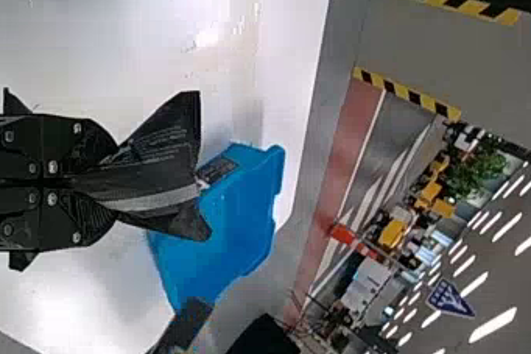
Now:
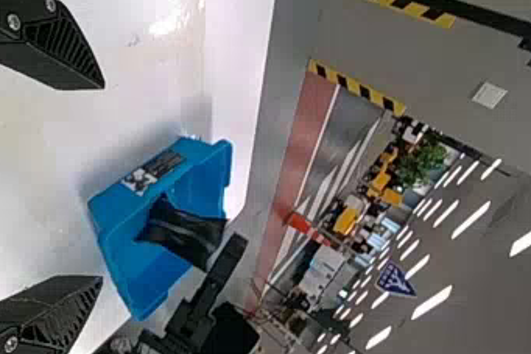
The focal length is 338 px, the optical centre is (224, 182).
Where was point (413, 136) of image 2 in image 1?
[466, 143]
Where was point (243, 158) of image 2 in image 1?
[292, 165]
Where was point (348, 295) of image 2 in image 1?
[394, 312]
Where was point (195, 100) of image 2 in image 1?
[247, 106]
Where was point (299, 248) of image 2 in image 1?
[342, 260]
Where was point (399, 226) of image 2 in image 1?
[451, 240]
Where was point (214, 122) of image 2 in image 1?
[264, 128]
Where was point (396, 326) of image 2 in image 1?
[450, 349]
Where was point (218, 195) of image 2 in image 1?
[269, 203]
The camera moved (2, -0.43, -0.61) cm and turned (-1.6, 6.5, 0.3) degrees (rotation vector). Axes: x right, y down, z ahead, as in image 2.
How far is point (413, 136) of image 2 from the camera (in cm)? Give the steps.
In image 1: (466, 143)
Lens distortion: small
With the camera's turn undone = (466, 143) rotated by (1.6, -6.5, -0.3) degrees = (413, 135)
Shift in y = 135 - 136 = -1 px, too small to triangulate
Depth by eye ≈ 820.0 cm
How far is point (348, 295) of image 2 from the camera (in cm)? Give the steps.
In image 1: (394, 312)
Lens distortion: small
With the camera's turn undone = (394, 312) rotated by (1.6, -6.5, -0.3) degrees = (348, 295)
Shift in x = 348 - 348 = 0 px, too small to triangulate
Depth by eye ≈ 720.0 cm
